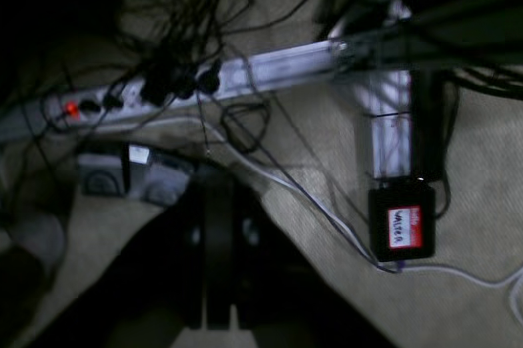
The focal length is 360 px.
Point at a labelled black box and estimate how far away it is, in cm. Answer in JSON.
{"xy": [403, 227], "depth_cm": 61.6}
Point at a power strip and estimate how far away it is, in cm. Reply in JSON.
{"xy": [134, 94], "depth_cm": 58.8}
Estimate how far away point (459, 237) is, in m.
0.730
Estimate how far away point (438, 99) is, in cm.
57.5
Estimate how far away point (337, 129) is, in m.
0.661
